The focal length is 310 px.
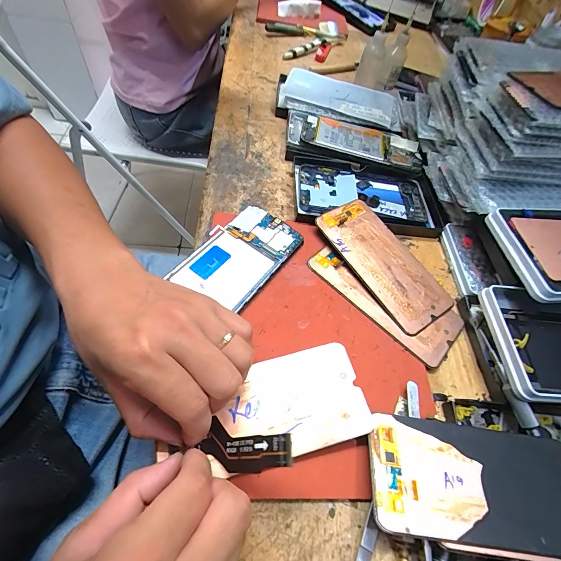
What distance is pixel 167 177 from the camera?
1.324 meters

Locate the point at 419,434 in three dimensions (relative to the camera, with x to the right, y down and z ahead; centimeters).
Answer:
(10.0, 11.2, 22.7)

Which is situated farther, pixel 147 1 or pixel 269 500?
pixel 147 1

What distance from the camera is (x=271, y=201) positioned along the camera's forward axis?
36.7 centimetres

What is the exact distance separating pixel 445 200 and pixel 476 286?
0.350 feet

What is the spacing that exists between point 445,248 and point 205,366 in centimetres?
30.0

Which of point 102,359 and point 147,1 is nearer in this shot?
point 102,359

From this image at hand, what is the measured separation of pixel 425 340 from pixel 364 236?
0.122 metres

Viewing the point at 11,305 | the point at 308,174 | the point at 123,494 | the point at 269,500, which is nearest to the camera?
the point at 123,494

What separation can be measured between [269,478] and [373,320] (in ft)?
0.517

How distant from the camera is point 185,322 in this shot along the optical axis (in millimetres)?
190

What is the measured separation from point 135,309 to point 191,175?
4.116 feet

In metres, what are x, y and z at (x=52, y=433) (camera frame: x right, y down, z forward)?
(-0.216, 0.145, 0.299)

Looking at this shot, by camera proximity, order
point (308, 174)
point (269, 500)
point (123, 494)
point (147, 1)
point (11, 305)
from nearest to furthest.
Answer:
point (123, 494) → point (269, 500) → point (11, 305) → point (308, 174) → point (147, 1)

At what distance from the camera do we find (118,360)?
171 mm

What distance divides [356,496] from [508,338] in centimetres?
17.3

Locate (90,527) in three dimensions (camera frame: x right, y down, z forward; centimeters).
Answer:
(-9.6, 12.5, 16.0)

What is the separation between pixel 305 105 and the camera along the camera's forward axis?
0.439 m

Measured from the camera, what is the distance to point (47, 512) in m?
0.278

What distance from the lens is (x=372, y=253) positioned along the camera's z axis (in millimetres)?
326

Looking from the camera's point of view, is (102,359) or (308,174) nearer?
(102,359)

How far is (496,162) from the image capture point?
0.300 metres

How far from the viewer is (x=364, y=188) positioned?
40.3cm
